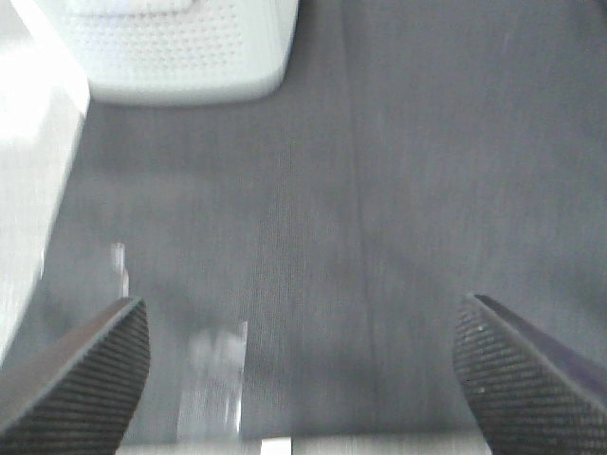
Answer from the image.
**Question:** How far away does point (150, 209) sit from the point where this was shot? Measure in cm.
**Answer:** 39.4 centimeters

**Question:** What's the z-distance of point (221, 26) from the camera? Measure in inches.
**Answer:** 13.9 inches

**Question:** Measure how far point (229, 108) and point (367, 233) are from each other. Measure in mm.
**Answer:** 170 millimeters

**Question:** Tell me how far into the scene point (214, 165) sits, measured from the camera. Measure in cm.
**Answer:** 41.7 centimeters

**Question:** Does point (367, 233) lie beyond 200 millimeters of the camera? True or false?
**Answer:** true

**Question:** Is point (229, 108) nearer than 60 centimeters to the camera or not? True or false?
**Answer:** true

